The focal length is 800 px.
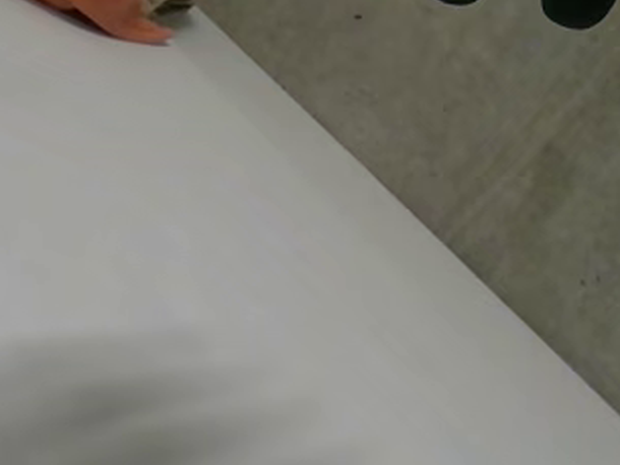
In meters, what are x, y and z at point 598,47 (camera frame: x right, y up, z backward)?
(0.227, 0.146, -0.676)

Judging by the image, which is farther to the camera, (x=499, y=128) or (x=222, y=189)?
(x=499, y=128)

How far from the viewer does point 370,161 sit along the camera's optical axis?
2.531ft

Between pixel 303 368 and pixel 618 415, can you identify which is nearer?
pixel 303 368

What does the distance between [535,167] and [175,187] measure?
0.373 meters

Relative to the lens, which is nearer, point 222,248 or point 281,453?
point 281,453

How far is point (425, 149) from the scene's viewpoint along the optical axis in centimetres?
74.6

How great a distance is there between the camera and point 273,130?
655 mm

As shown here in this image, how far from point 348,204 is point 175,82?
0.520 feet

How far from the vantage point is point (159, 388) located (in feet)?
0.912

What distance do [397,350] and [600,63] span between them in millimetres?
353

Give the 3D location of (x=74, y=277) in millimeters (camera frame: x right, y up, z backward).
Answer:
(-90, -17, -298)

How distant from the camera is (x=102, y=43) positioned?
21.37 inches

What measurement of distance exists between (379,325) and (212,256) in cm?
11.6

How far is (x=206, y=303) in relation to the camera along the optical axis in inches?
13.69

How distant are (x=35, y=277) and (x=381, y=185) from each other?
1.647ft

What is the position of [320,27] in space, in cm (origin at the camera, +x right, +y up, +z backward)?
(0.8, 20.1, -80.5)

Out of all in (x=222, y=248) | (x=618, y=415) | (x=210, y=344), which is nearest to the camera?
(x=210, y=344)

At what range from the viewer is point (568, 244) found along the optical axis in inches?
26.77

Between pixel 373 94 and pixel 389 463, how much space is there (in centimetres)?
49.1

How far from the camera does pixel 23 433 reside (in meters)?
0.219

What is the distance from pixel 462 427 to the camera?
41.9 cm

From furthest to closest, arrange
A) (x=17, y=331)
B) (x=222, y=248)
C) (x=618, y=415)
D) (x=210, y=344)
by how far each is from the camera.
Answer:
(x=618, y=415) > (x=222, y=248) > (x=210, y=344) > (x=17, y=331)
